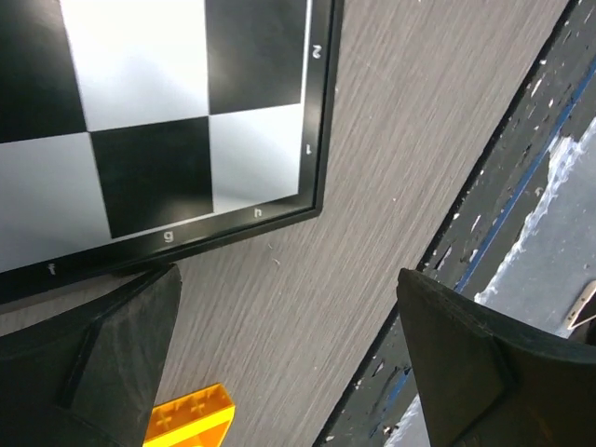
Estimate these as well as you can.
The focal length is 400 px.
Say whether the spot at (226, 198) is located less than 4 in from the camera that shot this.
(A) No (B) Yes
A
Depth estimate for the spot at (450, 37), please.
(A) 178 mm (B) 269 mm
A
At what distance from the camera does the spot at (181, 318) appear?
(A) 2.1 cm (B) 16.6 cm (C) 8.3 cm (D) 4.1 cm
B
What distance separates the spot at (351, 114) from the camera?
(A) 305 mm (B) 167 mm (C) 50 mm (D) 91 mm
B
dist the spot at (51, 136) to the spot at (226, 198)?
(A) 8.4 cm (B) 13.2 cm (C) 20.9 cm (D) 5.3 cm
D
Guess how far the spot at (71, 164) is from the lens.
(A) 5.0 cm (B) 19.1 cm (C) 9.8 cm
C
